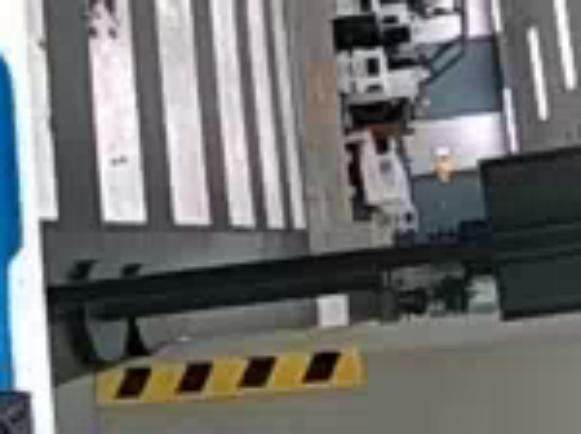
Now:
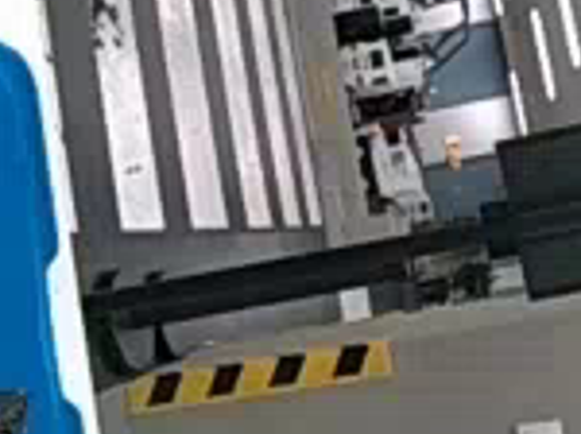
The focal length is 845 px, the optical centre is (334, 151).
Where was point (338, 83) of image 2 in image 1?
[332, 87]
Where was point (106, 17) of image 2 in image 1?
[103, 7]
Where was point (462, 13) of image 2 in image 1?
[461, 27]
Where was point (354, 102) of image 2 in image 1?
[346, 108]
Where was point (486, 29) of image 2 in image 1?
[483, 44]
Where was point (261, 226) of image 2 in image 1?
[244, 226]
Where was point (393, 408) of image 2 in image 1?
[360, 418]
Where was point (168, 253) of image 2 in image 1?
[148, 247]
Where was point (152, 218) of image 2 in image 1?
[134, 211]
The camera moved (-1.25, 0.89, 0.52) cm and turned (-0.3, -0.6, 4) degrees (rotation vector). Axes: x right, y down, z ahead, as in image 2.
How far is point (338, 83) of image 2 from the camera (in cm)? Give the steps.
Same point in image 1: (332, 87)
Lens distortion: small
With the camera's turn undone = (332, 87) rotated by (0.3, 0.6, -4) degrees = (336, 83)
Shift in x = 336 − 338 = -2 px, too small to triangulate
Estimated depth ≈ 700.5 cm
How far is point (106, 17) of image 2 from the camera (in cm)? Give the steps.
Same point in image 1: (103, 7)
Lens distortion: small
With the camera's turn undone = (103, 7) rotated by (0.3, 0.6, -4) degrees = (103, 19)
Shift in x = 103 − 106 = -3 px, too small to triangulate
Estimated depth ≈ 290.3 cm
